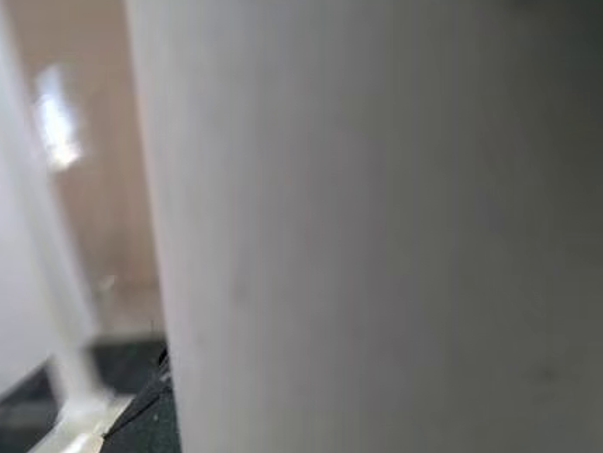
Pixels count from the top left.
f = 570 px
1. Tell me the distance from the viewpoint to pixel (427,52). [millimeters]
The camera is separated from pixel (427,52) by 40 millimeters.
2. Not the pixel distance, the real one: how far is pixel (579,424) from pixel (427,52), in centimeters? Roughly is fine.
The distance separating pixel (579,424) and pixel (427,52) is roughly 4 centimeters.
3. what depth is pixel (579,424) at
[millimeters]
The range from the camera to pixel (579,424) is 51 millimeters.
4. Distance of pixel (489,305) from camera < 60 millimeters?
Yes
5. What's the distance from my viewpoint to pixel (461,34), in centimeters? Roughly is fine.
The distance from the camera to pixel (461,34) is 4 centimeters.
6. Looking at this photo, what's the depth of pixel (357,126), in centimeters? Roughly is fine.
The depth of pixel (357,126) is 4 centimeters.
